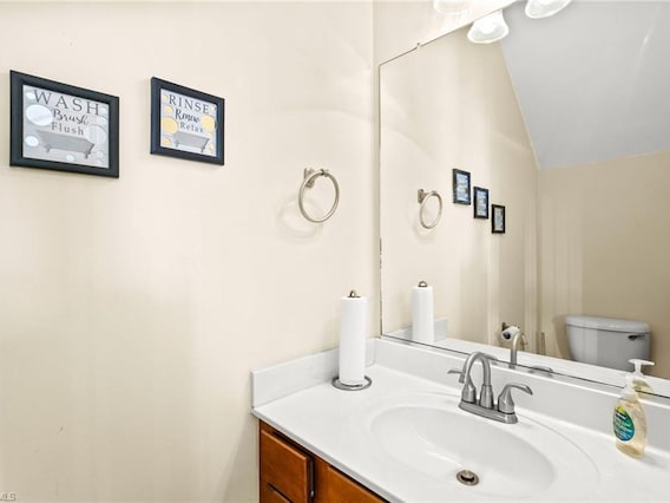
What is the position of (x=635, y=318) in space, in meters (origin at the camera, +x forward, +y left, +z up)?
(0.90, -0.76, -0.17)

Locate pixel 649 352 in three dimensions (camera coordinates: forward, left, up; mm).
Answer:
(874, -777, -249)

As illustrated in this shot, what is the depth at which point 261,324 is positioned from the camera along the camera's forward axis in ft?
3.61

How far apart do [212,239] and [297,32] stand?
0.75 m

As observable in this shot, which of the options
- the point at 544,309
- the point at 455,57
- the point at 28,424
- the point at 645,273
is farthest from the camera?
the point at 455,57

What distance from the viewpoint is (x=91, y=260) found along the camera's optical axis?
81 centimetres

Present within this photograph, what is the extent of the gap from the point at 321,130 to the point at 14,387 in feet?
3.47

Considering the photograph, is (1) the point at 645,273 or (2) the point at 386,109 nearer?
(1) the point at 645,273

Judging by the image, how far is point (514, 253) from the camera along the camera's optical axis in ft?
3.65

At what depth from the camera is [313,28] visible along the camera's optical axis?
48.7 inches

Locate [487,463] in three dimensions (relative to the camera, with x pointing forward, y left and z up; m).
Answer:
(0.92, -0.39, -0.55)

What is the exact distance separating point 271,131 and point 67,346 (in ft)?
2.51

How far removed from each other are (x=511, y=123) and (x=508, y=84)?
5.2 inches

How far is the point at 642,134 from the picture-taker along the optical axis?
884mm

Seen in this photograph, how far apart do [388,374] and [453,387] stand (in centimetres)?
24

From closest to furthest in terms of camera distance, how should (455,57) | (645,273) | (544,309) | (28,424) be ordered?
1. (28,424)
2. (645,273)
3. (544,309)
4. (455,57)

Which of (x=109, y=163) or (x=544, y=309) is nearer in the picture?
(x=109, y=163)

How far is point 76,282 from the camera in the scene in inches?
31.1

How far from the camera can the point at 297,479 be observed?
0.92m

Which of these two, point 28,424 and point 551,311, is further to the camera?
point 551,311

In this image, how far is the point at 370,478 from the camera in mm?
737

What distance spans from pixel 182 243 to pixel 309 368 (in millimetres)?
574

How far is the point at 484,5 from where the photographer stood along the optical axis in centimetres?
116
